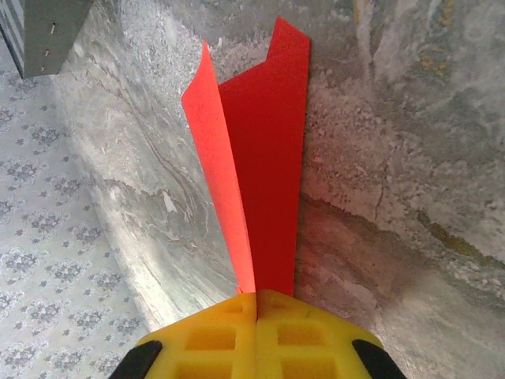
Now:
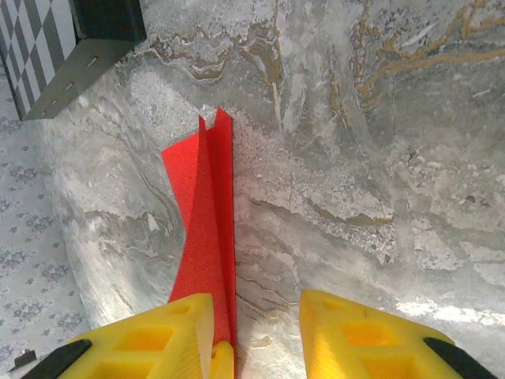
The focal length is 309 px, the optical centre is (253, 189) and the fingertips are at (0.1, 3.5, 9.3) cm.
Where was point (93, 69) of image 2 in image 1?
[72, 2]
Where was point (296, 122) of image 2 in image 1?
[408, 59]
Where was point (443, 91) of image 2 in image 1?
out of view
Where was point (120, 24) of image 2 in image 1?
out of view
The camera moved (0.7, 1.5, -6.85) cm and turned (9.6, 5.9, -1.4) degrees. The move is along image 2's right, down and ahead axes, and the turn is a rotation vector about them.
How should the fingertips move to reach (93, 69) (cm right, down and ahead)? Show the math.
In image 1: (72, 2)
Lens distortion: small
Corrected for the turn = (72, 2) rotated by (-9.6, -5.9, 1.4) degrees = (49, 53)
Disparity in x = 49 - 93 = -44 px
Pixels from centre = 49 - 253 = -204 px
Depth = (focal length · move right - pixels from centre · move ahead) / disparity = (309 · 0.7 - (-204) · (-6.85)) / (-44) = (216.3 - 1397.4) / (-44) = -1181.1 / (-44) = 26.8 cm
Right of the camera ≈ -14.0 cm
Down from the camera ≈ -10.5 cm
Offset = (right, down, depth) - fingertips = (-14.0, -10.5, 26.8) - (0.1, 3.5, 9.3) = (-14.1, -14.0, 17.5) cm
Between the fingers? no
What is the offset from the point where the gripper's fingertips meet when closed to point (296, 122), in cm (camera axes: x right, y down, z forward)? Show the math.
In image 1: (408, 59)
Lens distortion: small
Corrected for the turn = (408, 59) rotated by (-9.6, -5.9, 1.4) degrees = (366, 124)
Disparity in x = 366 - 296 = 70 px
Pixels from centre = 366 - 253 = 113 px
Depth = (focal length · move right - pixels from centre · move ahead) / disparity = (309 · 0.7 - 113 · (-6.85)) / 70 = (216.3 - (-774.05)) / 70 = 990.35 / 70 = 14.1 cm
Right of the camera = (x - centre x) · depth / focal length = (296 - 253) · 14.1 / 309 = 2.0 cm
Down from the camera = (y - centre y) · depth / focal length = (122 - 189) · 14.1 / 309 = -3.1 cm
Offset = (right, down, depth) - fingertips = (2.0, -3.1, 14.1) - (0.1, 3.5, 9.3) = (1.9, -6.6, 4.8) cm
Between the fingers? no
